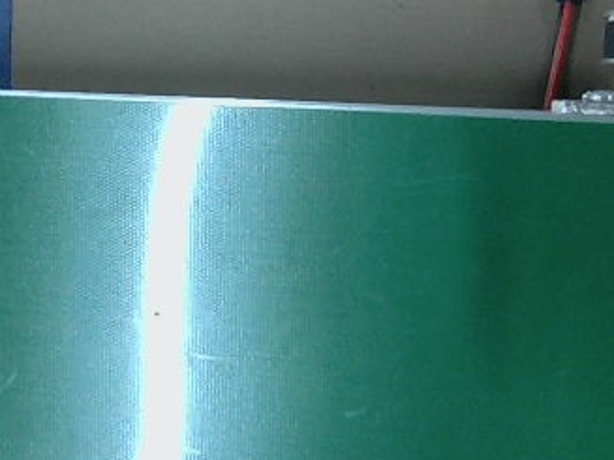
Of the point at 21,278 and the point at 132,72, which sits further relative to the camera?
the point at 132,72

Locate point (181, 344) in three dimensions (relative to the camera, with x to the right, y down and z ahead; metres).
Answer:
(-0.035, 0.032, 0.247)

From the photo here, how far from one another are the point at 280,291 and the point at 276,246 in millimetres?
12

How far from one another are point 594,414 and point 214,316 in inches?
4.03

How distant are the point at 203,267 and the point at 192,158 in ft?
0.100

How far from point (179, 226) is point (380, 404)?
7.3 cm

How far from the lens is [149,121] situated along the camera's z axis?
240 mm

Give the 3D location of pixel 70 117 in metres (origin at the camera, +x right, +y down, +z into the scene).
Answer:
(-0.067, -0.032, 0.246)

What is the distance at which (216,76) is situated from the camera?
0.988 feet

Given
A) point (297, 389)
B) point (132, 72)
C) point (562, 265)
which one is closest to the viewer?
point (562, 265)

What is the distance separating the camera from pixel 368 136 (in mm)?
223

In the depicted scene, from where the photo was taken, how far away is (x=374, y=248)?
8.97 inches

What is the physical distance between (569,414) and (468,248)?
4.8cm

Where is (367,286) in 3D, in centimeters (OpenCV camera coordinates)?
(1.6, 1.5, 23.0)

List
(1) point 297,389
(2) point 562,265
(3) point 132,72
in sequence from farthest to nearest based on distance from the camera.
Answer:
(3) point 132,72, (1) point 297,389, (2) point 562,265

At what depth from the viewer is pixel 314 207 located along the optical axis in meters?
0.230

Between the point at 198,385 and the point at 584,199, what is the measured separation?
11.6 centimetres

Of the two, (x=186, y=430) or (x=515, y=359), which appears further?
(x=186, y=430)

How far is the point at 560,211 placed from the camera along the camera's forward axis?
0.699 feet

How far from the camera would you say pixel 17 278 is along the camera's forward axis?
259mm

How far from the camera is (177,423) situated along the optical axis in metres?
0.251

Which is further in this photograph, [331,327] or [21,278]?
[21,278]

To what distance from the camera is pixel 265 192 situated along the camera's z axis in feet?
0.766
